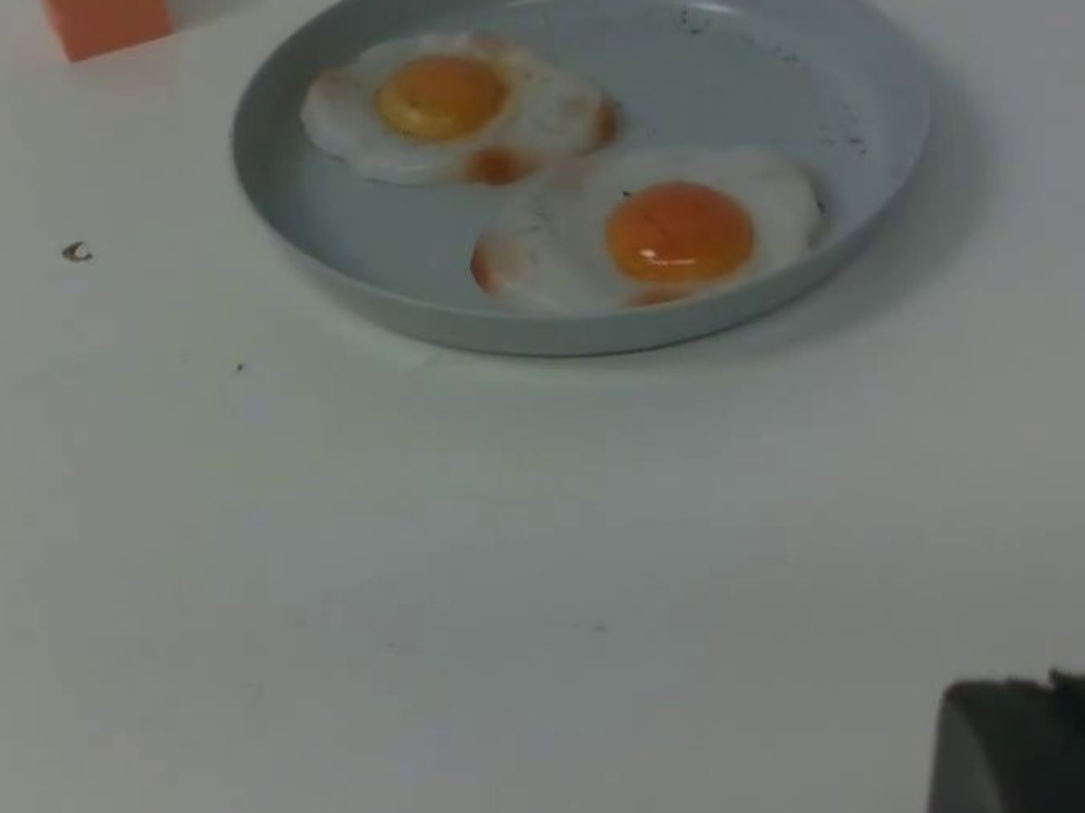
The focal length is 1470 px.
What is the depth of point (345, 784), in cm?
27.4
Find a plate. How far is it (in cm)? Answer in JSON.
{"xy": [737, 51], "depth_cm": 43.8}
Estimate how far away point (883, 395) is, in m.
0.33
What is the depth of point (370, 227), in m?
0.39
